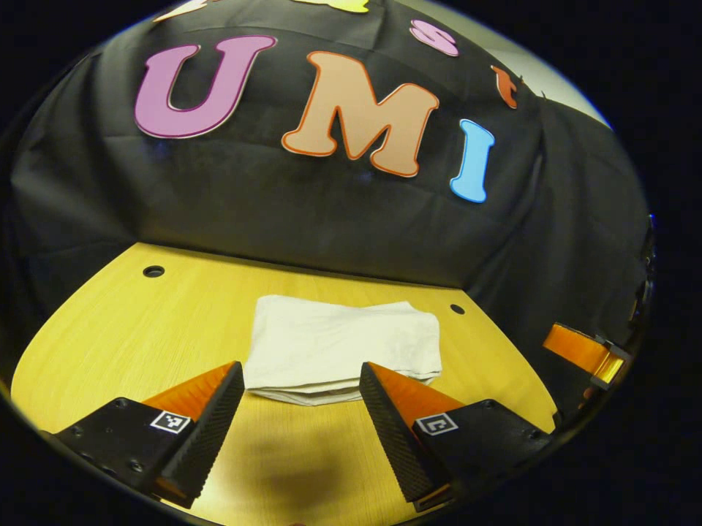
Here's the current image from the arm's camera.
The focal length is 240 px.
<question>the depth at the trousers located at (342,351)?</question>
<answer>Looks like 12.3 in.</answer>
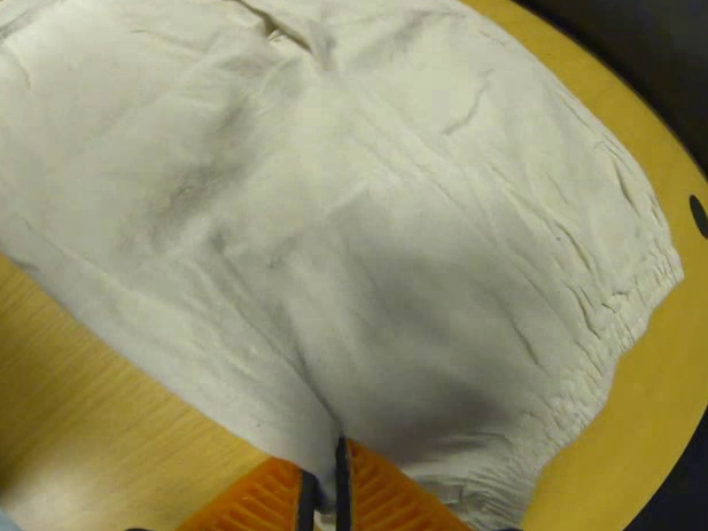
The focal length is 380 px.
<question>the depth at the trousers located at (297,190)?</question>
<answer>Looks like 6.3 in.</answer>
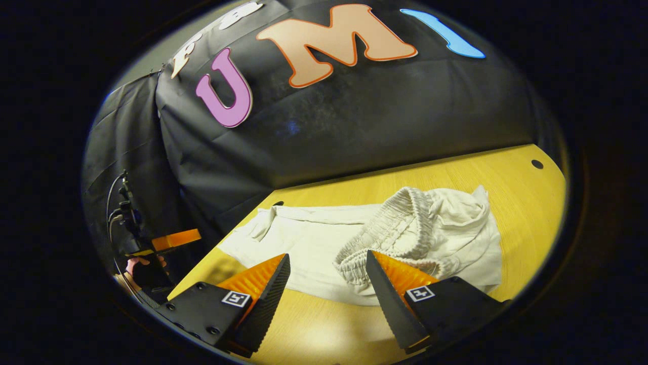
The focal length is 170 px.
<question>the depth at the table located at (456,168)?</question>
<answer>Looks like 12.7 in.</answer>
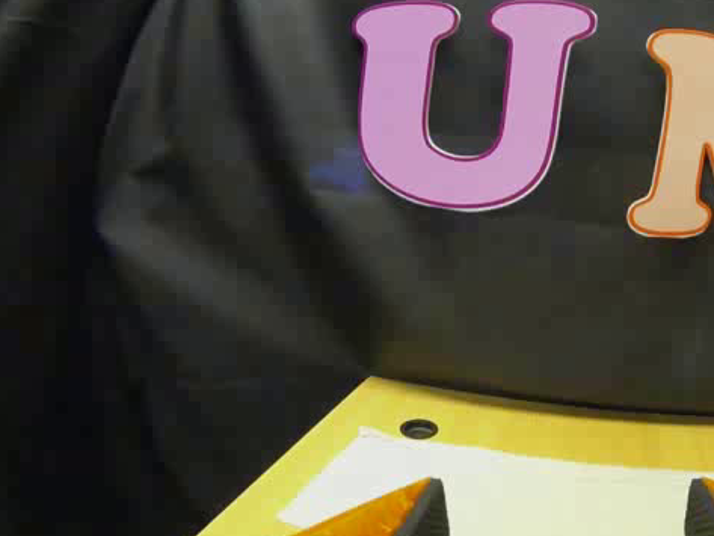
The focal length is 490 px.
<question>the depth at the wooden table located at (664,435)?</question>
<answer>Looks like 20.8 in.</answer>
